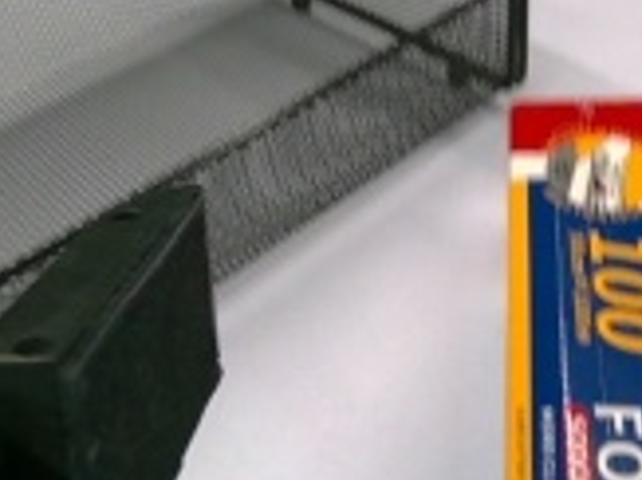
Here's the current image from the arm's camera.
[request] camera to point (545, 328) distance pls
I need it in cm.
[reply] 18.5 cm
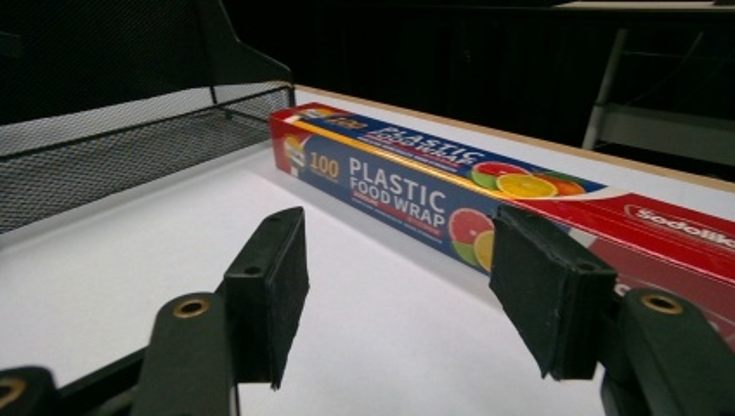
[request] camera to point (455, 283) distance pls
I need it in cm.
[reply] 22.6 cm
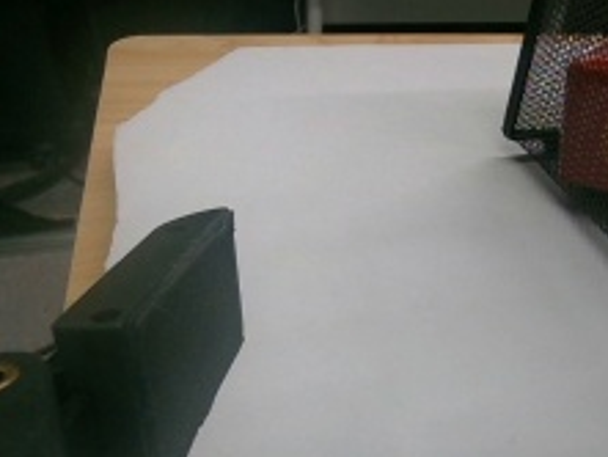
[request] camera to point (160, 378) distance pls
I need it in cm.
[reply] 7.9 cm
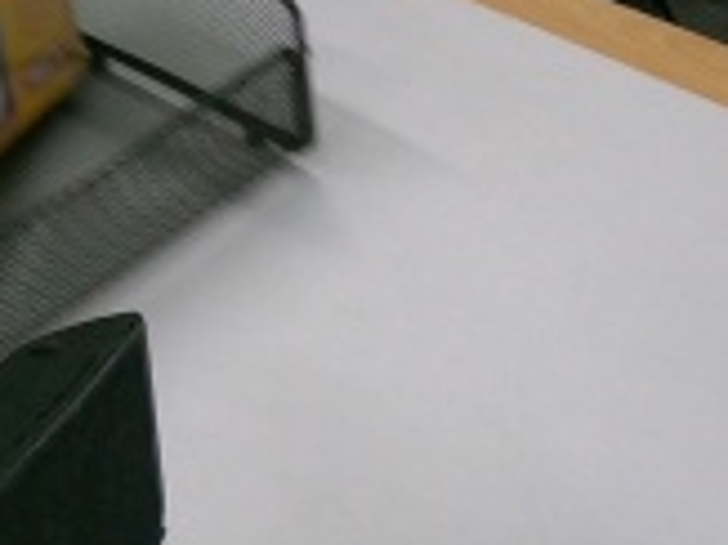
[request] camera to point (305, 270) distance pls
I need it in cm.
[reply] 36.3 cm
